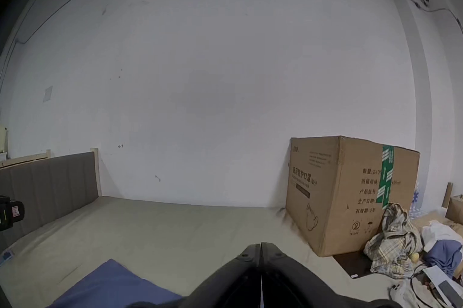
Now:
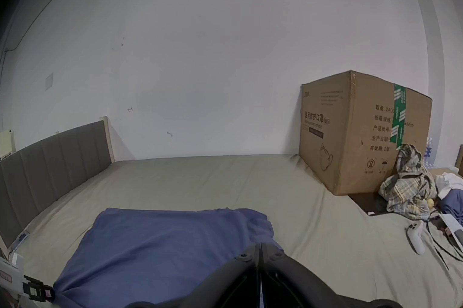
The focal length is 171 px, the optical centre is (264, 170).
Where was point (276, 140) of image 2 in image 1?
[262, 193]
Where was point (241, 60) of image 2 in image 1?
[234, 111]
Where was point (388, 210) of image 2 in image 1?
[372, 271]
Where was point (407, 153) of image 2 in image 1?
[393, 212]
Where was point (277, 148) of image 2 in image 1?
[264, 201]
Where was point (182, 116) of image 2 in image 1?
[172, 162]
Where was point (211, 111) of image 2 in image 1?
[201, 160]
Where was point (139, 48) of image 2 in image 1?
[136, 83]
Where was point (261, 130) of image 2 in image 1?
[249, 183]
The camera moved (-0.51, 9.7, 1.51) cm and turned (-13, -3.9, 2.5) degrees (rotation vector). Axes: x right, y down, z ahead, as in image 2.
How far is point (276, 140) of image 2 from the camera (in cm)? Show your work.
In image 1: (262, 193)
Lens distortion: small
With the camera's turn undone = (262, 193) rotated by (13, 3.9, -2.5) degrees = (274, 154)
Disparity in y = 154 − 140 = 14 px
Pixels from centre = 154 − 170 = -16 px
Depth = (focal length × move down − pixels from centre × move ahead) ÷ disparity = (171 × 9.7 − (-16) × 1.51) ÷ 14 = (1658.7 − (-24.16)) ÷ 14 = 1682.86 ÷ 14 = 120.2 cm
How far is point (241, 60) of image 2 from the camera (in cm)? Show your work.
In image 1: (234, 111)
Lens distortion: too large to triangulate
Estimated depth ≈ 95.5 cm
